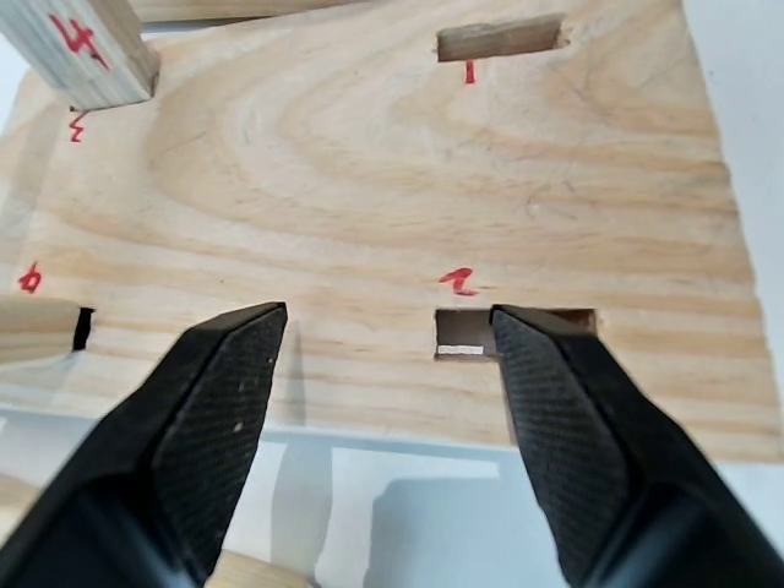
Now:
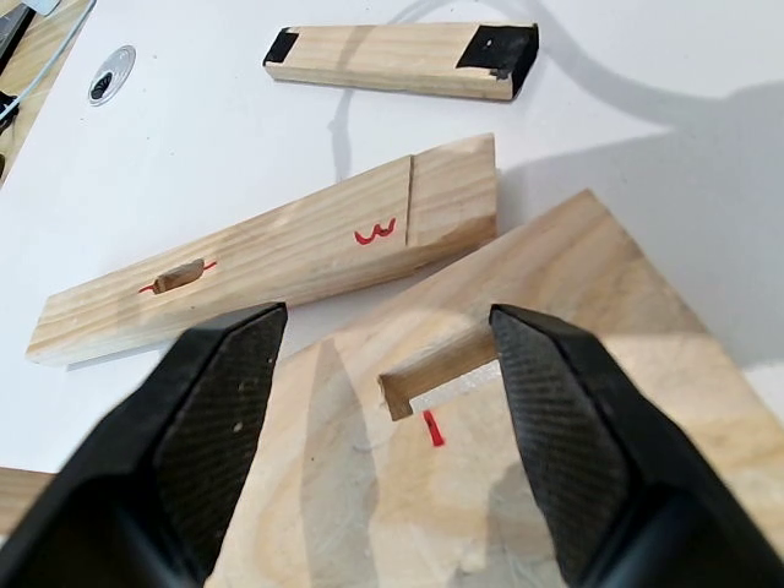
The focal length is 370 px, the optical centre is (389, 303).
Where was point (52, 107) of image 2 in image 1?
out of view
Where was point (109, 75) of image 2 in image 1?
out of view
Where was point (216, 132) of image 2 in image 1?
out of view
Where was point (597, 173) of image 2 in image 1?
out of view
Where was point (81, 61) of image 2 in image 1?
out of view
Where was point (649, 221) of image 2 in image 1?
out of view
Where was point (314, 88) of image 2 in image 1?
out of view
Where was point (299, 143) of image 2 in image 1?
out of view
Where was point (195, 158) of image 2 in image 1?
out of view
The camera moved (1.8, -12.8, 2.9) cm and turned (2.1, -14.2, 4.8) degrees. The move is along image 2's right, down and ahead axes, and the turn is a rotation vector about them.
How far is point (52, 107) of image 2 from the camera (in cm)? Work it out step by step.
Same point in image 1: out of view, so can't triangulate
Depth by eye ≈ 33.7 cm
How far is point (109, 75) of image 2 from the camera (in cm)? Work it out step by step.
Same point in image 1: out of view, so can't triangulate
Depth by eye ≈ 29.7 cm
